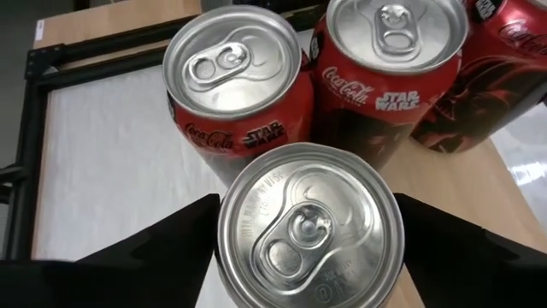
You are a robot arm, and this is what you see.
**Question:** How far is the red canned beverage near (x=240, y=90) from where the picture was taken? Use a full sentence.
**Answer:** The red canned beverage near (x=240, y=90) lies at roughly 10.0 cm from the camera.

**Question:** From the fingertips, how far forward (along the gripper axis) is the red can near (x=498, y=89)? Use a full sentence.
**Answer:** For the fingertips to be even with the red can near (x=498, y=89), the arm must advance 4.7 cm.

**Question:** right of the claw: the red can near (x=498, y=89)? Reply YES or NO.
**Answer:** YES

**Question:** Which way should I jog the tool to line it up with the red canned beverage near (x=240, y=90), left or right? Use a full sentence.
**Answer:** For alignment with the red canned beverage near (x=240, y=90), the direction of travel is left.

**Question:** the depth at the silver can near (x=312, y=235)? Use a full sentence.
**Answer:** The range from the camera to the silver can near (x=312, y=235) is 8.0 cm.

